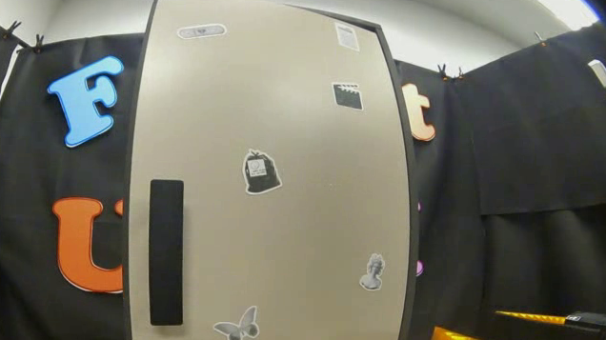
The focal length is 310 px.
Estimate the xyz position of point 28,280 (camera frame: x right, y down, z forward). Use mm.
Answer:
(-779, 331, 553)

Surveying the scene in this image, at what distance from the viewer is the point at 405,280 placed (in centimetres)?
40.7

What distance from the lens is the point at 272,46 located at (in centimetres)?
40.4

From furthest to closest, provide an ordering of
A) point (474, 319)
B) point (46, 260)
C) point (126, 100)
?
1. point (474, 319)
2. point (126, 100)
3. point (46, 260)

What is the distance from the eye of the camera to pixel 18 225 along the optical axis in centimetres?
59.1

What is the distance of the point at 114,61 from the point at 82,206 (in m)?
0.64

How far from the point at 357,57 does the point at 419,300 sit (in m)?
1.04

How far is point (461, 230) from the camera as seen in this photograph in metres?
1.21

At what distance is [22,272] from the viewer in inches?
21.70

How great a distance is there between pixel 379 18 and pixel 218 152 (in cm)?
159.9

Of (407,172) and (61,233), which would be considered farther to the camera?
(61,233)

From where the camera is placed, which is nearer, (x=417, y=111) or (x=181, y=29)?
(x=181, y=29)

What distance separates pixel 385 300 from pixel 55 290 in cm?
85.6

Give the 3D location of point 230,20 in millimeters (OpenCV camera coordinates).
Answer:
(-87, -252, 389)

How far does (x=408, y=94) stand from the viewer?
4.372 feet

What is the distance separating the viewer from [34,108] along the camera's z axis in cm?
74.1

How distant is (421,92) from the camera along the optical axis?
136.5cm
